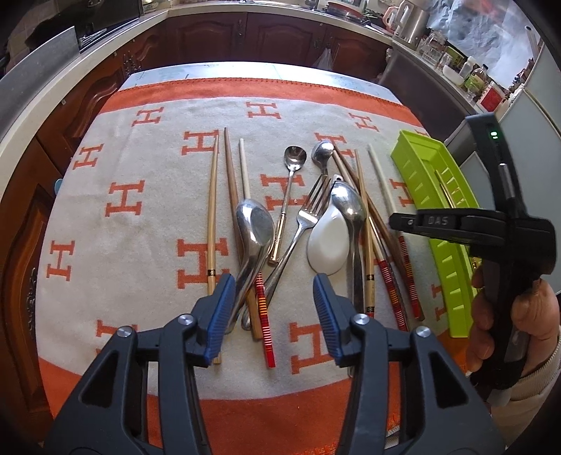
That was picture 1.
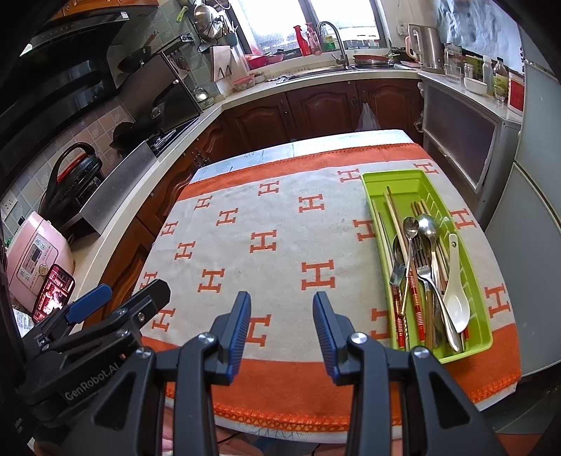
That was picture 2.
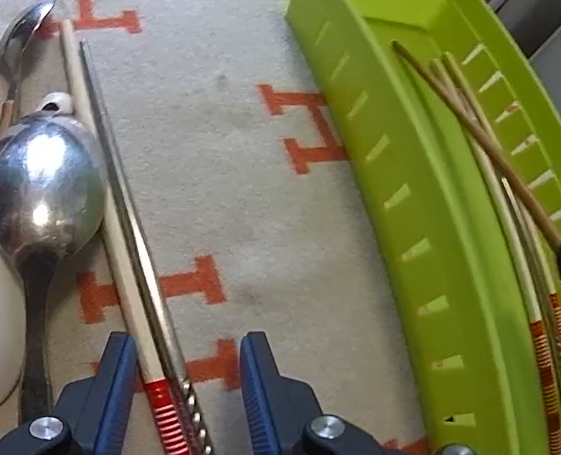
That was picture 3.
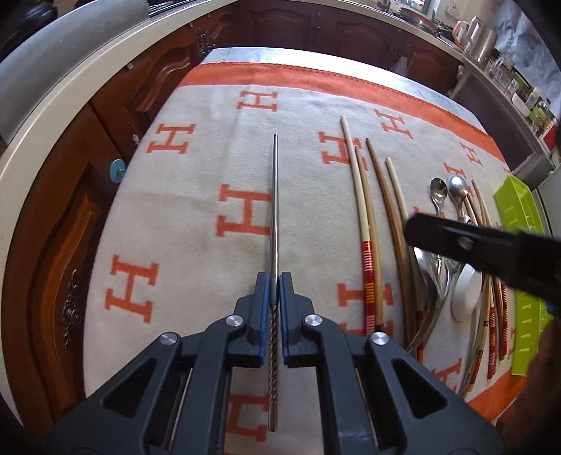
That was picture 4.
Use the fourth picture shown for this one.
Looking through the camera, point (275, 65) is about 0.27 m away.
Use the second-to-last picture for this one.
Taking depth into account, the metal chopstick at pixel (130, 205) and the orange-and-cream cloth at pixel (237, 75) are 0.08 m apart.
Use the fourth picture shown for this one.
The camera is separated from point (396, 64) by 0.68 m.
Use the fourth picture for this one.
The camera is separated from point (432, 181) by 0.18 m.
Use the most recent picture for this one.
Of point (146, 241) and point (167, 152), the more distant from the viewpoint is point (167, 152).
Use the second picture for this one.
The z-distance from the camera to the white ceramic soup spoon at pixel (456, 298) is 0.19 m.
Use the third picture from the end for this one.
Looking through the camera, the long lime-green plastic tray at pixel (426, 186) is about 0.29 m away.
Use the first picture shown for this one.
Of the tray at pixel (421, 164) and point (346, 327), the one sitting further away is the tray at pixel (421, 164).
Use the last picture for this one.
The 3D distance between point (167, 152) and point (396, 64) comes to 1.07 m.
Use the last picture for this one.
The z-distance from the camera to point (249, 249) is 0.15 m.
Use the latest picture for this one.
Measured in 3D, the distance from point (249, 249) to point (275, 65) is 0.29 m.
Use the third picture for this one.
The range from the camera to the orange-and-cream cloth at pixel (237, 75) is 0.18 m.
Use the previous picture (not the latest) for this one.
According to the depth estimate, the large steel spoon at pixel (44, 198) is 0.11 m from the camera.
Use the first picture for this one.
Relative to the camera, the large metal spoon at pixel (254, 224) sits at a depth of 0.17 m.
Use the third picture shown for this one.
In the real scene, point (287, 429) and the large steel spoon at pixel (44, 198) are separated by 0.09 m, point to point.
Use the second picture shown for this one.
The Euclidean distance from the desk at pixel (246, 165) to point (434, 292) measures 0.54 m.
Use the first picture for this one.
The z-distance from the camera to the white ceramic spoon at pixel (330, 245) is 0.18 m.
